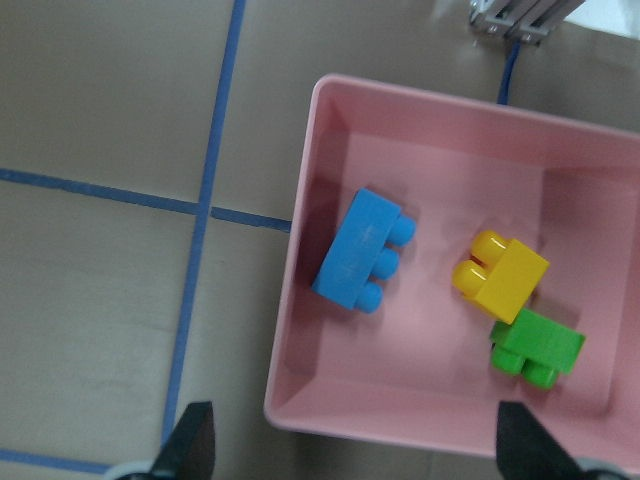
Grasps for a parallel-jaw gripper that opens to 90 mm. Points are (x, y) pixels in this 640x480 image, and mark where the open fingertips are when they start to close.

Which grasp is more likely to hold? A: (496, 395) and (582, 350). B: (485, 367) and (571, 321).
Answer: B

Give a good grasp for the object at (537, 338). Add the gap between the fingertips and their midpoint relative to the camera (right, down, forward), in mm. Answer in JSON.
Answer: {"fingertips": [[480, 356], [570, 317]], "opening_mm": 90, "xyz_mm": [180, 89, 425]}

